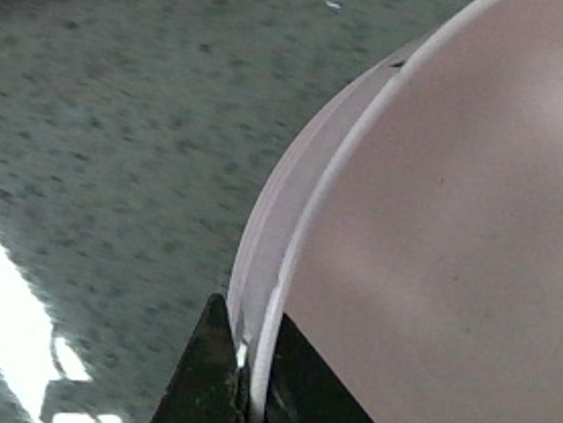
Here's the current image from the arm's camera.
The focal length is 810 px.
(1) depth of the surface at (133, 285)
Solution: roughly 20.3 cm
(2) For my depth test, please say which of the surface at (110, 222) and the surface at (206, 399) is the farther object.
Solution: the surface at (110, 222)
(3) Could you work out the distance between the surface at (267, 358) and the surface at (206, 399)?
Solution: roughly 0.9 cm
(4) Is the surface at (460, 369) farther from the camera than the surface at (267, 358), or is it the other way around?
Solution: the surface at (460, 369)
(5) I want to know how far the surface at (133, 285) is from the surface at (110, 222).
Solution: roughly 1.7 cm
